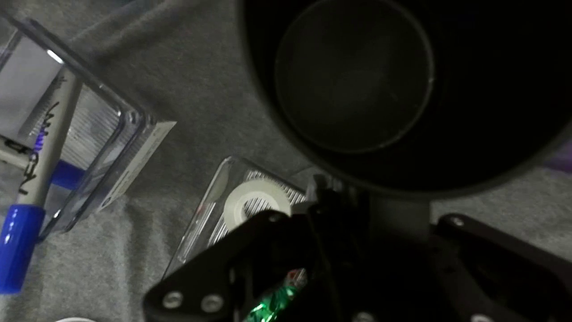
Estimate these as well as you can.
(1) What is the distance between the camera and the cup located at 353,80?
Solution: ~13.8 centimetres
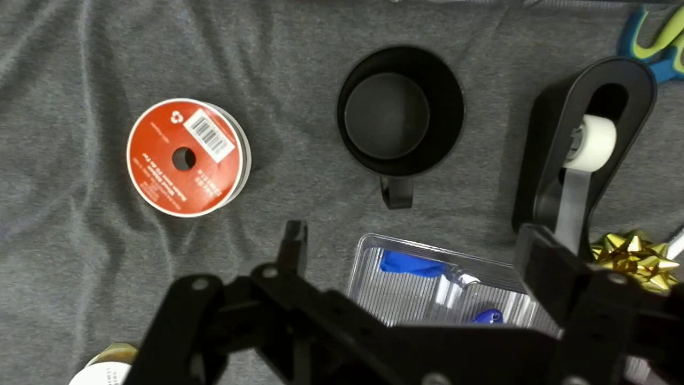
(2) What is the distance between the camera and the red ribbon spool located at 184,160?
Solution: ~32.7 centimetres
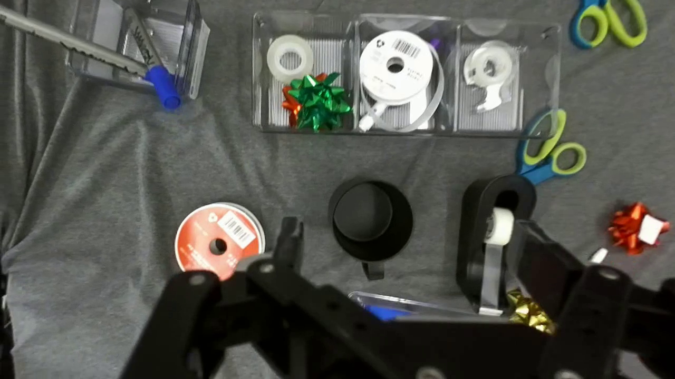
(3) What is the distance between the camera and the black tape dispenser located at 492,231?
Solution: ~43.7 centimetres
